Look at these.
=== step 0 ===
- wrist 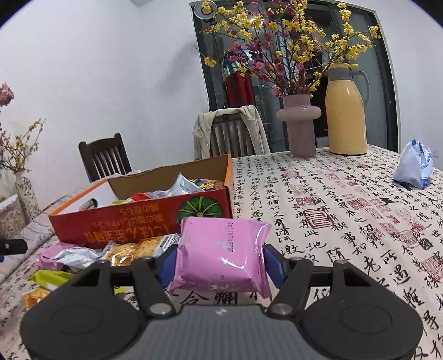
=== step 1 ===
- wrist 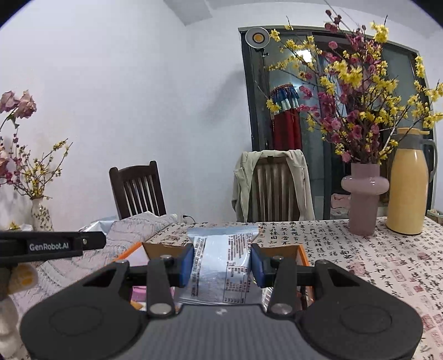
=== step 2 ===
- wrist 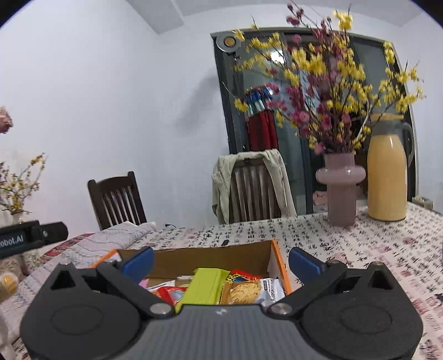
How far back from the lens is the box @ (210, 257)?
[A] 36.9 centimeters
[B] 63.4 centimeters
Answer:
[A]
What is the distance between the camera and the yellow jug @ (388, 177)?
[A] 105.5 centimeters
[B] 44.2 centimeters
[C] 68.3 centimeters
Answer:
[B]
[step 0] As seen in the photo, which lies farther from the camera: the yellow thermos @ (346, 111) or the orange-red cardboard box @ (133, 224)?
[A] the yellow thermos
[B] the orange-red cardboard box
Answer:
[A]
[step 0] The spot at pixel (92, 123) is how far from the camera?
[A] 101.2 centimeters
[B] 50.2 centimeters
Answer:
[A]
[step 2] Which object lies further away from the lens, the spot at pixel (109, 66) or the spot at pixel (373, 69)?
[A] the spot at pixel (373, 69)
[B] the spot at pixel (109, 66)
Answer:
[A]
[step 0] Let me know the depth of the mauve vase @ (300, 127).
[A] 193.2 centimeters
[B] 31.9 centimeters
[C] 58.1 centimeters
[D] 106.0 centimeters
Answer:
[C]
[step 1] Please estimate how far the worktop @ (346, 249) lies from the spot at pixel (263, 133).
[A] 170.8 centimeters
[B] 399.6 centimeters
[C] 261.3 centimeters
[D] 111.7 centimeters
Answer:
[A]
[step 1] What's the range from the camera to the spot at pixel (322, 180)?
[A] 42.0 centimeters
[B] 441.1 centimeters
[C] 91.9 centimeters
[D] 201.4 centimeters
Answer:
[D]
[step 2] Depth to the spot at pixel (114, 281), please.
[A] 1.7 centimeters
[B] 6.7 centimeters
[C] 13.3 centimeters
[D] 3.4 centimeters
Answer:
[B]
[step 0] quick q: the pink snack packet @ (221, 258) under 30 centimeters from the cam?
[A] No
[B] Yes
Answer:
[B]
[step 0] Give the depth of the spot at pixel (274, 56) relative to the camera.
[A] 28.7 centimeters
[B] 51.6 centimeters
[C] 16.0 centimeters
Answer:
[B]
